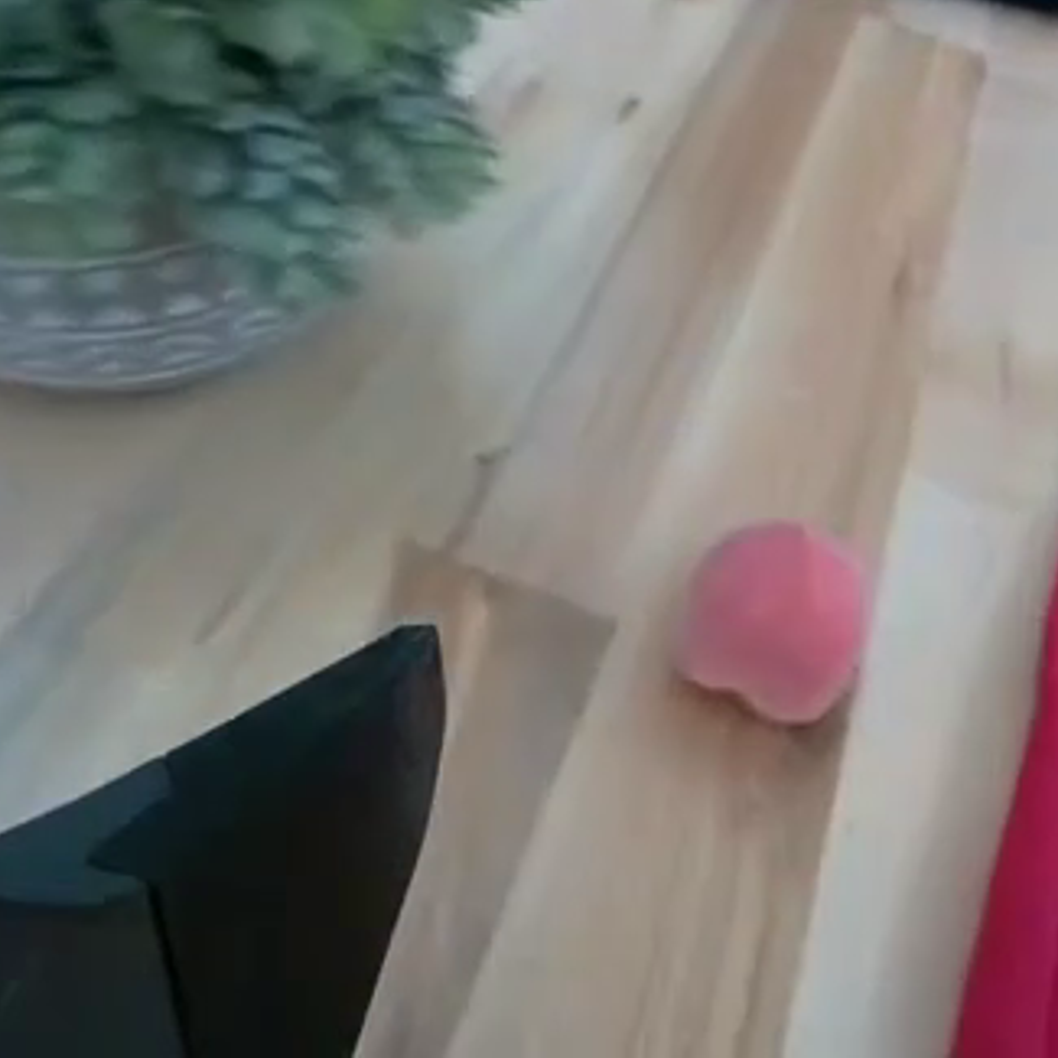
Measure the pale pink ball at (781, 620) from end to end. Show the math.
Actual size ≈ 2.9 cm
Edges: (695, 577), (858, 658)
Apparent size = √((858 − 695)² + (658 − 577)²) = 182 px
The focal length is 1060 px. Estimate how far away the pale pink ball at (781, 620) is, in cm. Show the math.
Depth = focal length × actual size ÷ apparent size = 1060 × 2.9 ÷ 182 = 16.9 cm
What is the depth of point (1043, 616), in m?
0.21
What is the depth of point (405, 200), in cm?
14.8
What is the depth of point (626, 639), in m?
0.18
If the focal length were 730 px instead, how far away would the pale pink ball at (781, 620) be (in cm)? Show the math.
Depth = focal length × actual size ÷ apparent size = 730 × 2.9 ÷ 182 = 11.6 cm
